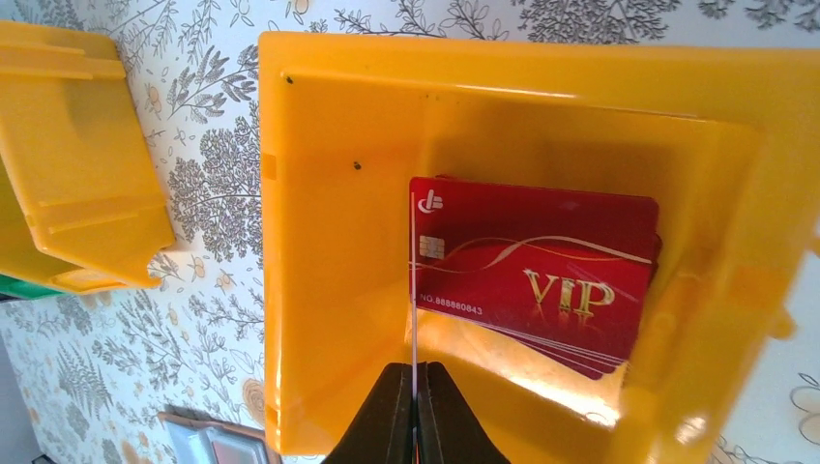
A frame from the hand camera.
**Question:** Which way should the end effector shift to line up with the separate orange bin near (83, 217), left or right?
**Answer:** left

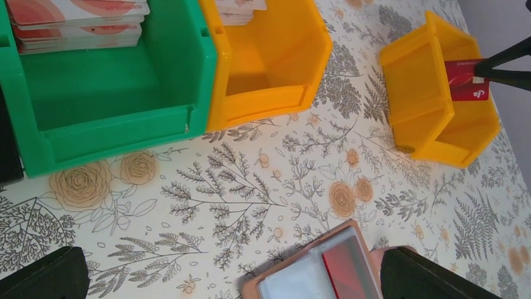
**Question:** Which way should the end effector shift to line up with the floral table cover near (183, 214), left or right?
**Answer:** left

